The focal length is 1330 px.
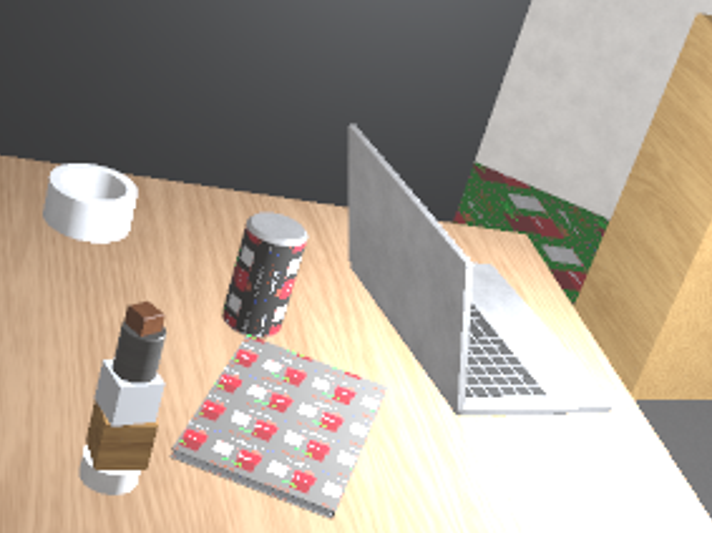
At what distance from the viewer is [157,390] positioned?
43.46 inches

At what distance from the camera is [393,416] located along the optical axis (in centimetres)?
136.5

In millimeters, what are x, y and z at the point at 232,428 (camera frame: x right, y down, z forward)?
(-116, 153, 1251)

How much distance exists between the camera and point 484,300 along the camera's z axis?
5.309 ft

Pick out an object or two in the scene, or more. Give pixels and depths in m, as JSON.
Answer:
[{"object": "laptop", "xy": [436, 305], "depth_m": 1.381}, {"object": "cylinder", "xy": [139, 355], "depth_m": 1.078}, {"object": "can", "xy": [265, 275], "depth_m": 1.380}]

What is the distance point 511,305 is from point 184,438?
548mm

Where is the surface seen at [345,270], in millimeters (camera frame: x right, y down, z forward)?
(-12, 5, 1613)

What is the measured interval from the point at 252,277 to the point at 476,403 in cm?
27.1

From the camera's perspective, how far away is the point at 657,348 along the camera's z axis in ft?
7.726

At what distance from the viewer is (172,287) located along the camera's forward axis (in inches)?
57.63

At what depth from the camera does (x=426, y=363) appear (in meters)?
1.446

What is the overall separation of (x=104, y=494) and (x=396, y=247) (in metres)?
0.465

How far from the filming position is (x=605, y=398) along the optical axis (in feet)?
4.896

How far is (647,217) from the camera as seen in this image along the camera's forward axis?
242.6cm
